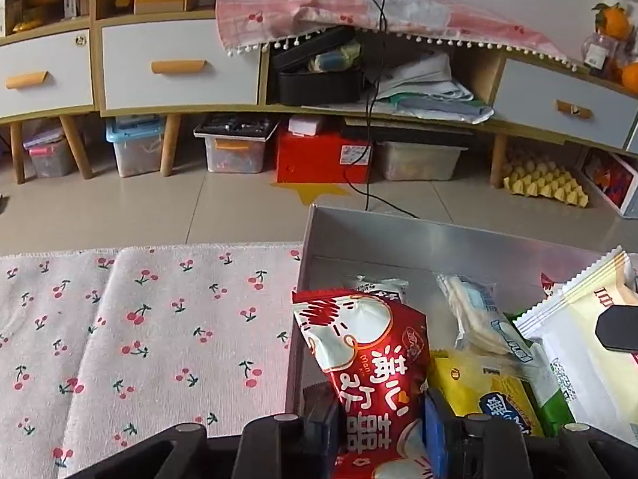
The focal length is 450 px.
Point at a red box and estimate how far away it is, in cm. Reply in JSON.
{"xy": [326, 158], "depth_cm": 100.6}
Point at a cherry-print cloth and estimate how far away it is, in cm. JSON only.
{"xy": [40, 367], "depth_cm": 21.1}
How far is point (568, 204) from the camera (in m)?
1.22
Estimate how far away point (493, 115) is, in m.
1.01
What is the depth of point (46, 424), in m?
0.19
